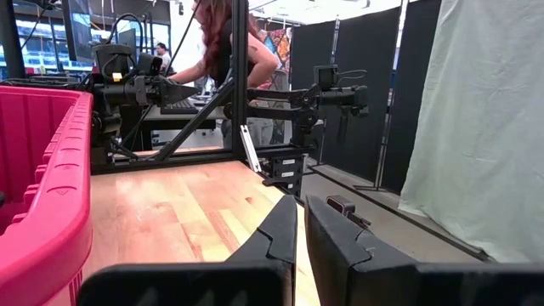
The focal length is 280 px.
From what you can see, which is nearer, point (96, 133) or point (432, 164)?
point (96, 133)

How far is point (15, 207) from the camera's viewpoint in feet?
1.473

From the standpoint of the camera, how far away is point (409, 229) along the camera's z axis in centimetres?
216.4

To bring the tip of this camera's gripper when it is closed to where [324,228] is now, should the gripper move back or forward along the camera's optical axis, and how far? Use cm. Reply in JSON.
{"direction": "back", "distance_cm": 3.2}

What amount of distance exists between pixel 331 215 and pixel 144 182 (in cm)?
64.1

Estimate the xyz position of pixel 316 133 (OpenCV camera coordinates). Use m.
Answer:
(0.155, -0.084, 1.009)

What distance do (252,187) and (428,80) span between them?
82.43 inches

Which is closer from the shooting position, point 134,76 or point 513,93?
point 134,76

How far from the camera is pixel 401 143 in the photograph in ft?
8.331

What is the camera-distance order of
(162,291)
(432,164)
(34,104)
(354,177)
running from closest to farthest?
(162,291) < (34,104) < (432,164) < (354,177)

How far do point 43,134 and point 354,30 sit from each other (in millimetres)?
2978

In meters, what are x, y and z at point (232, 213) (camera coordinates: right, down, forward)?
(-0.078, 0.108, 0.513)

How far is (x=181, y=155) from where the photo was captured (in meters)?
0.814

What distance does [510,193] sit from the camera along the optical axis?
5.572ft

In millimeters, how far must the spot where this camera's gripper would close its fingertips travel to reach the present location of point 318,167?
3475

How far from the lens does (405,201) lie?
2.401 metres

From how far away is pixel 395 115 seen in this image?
2561 mm

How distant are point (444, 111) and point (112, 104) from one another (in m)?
2.200

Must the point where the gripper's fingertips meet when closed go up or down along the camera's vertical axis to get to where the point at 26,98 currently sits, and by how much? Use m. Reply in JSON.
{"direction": "up", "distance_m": 0.112}

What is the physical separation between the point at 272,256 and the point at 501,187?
2.220 metres

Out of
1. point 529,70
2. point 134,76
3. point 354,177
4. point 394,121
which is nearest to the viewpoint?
point 134,76

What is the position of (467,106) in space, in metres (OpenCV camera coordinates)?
(1.347, -0.344, 1.903)

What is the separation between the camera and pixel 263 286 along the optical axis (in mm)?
36

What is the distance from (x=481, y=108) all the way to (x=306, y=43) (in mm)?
2160

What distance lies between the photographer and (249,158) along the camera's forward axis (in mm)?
778

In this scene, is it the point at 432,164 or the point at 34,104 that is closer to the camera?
the point at 34,104

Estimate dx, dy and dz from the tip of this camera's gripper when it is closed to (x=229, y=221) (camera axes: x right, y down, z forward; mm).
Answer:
(-90, 96, 374)
